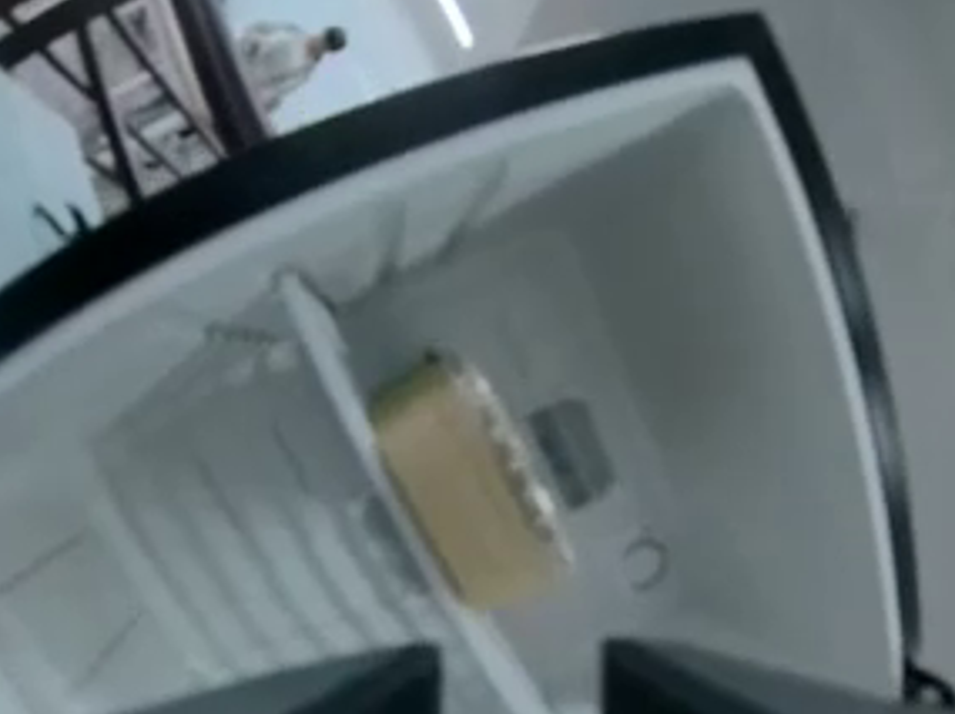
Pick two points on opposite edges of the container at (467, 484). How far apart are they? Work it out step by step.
True span ≈ 5.3 cm
Edge pixels: (410, 514), (530, 448)
Span in the image = √((530 - 410)² + (514 - 448)²) = 137 px
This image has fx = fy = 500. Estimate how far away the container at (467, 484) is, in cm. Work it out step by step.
Distance from the camera = focal length × true span / span in the image = 500 × 5.3 / 137 = 19.3 cm
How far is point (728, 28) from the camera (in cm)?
17.1
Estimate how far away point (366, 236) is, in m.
0.182
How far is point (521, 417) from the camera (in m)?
0.373
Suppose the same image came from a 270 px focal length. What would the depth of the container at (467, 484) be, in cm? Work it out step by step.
Distance from the camera = focal length × true span / span in the image = 270 × 5.3 / 137 = 10.4 cm
